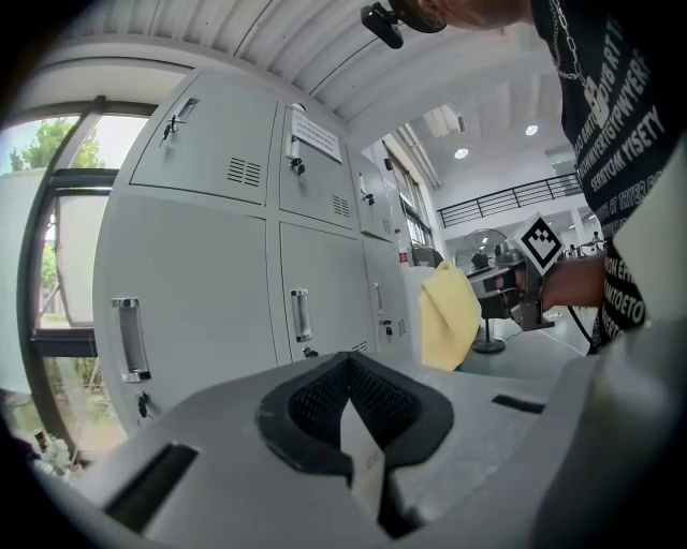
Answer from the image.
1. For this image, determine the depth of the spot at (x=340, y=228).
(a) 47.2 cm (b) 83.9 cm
(a)
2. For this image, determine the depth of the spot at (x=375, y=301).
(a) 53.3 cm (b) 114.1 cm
(a)
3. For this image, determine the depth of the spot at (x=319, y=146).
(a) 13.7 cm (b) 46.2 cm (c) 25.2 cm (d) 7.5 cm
(b)
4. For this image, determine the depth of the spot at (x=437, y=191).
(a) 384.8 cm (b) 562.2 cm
(b)
